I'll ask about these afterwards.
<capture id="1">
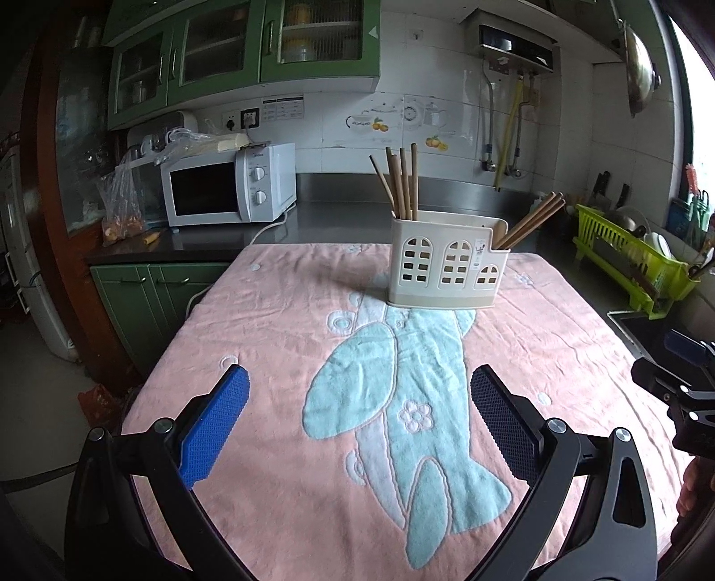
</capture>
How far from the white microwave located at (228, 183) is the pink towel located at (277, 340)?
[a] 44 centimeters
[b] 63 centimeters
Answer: [b]
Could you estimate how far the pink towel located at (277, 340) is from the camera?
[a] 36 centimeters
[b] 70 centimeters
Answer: [a]
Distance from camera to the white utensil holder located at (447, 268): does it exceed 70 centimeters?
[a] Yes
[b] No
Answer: [b]
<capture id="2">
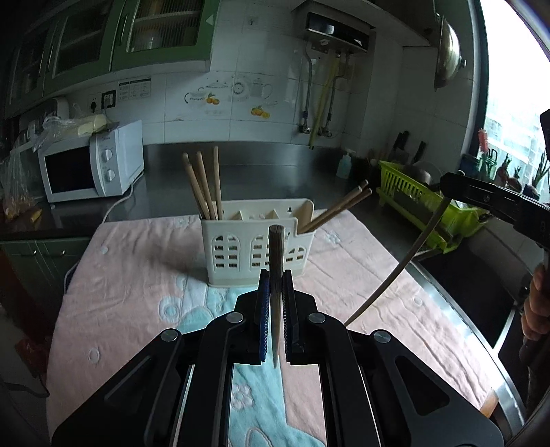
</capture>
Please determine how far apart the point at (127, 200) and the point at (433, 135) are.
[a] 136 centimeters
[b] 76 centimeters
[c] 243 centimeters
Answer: [a]
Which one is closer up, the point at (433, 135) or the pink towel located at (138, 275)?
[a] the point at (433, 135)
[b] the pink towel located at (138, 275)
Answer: [b]
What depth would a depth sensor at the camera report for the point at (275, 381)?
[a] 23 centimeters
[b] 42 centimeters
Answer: [a]
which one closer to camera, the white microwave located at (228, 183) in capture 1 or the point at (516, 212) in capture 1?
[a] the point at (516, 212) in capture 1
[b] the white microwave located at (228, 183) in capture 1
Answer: [b]
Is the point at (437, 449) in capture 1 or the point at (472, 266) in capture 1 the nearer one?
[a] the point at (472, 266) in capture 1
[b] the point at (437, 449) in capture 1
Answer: [b]
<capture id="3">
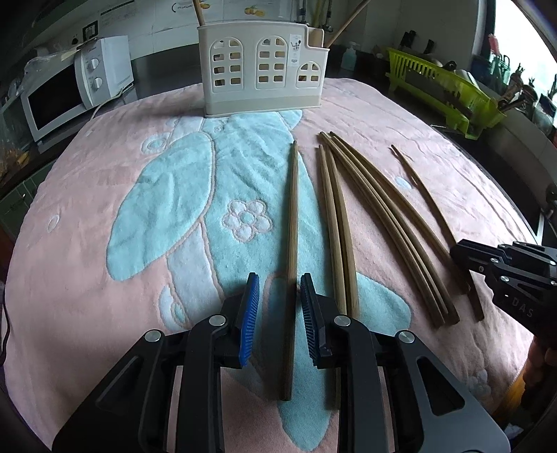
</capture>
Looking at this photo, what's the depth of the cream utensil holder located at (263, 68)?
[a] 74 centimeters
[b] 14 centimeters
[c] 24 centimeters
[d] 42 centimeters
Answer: [c]
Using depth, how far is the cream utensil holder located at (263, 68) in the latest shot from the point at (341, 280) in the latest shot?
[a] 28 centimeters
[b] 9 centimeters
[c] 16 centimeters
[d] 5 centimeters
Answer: [a]
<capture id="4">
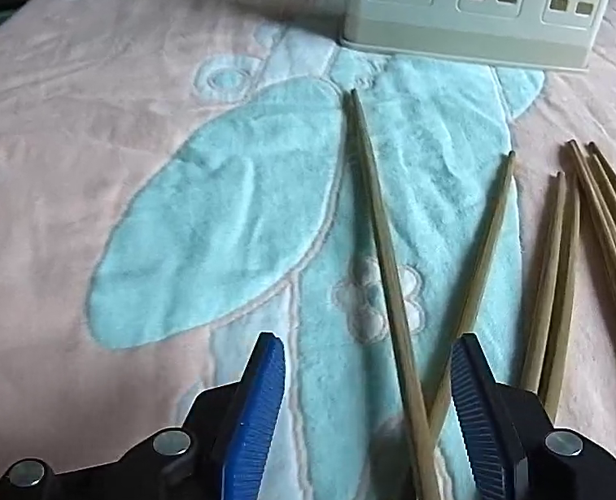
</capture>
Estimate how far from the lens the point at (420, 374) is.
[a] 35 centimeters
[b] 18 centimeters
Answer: [b]
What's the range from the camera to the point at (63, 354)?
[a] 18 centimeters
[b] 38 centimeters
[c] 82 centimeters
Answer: [a]
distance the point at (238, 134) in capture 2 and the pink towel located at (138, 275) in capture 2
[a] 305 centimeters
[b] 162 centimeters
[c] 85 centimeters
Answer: [c]
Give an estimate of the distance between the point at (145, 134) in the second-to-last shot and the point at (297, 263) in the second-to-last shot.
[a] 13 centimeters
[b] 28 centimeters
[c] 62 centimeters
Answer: [b]
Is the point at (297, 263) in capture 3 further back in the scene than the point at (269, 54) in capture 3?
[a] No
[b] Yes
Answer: [a]
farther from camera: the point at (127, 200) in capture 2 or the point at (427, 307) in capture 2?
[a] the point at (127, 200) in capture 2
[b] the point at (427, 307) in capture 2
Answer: [a]
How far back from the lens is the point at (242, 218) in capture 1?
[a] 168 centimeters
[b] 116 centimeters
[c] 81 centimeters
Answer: [c]
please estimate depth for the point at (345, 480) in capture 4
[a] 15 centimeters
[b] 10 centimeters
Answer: [a]
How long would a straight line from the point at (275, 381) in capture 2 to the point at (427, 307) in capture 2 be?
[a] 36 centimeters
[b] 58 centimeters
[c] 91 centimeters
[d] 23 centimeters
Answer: [a]
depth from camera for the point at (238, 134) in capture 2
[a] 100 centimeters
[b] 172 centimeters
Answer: [a]
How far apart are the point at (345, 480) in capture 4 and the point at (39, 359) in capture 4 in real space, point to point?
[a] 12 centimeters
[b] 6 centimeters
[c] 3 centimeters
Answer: [a]
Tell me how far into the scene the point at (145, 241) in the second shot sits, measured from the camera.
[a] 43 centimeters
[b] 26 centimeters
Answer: [a]
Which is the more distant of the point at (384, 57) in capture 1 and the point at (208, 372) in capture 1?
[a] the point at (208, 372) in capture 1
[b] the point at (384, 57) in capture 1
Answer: [b]
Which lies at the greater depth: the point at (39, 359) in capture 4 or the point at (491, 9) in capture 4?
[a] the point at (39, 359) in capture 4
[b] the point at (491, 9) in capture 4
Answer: [b]
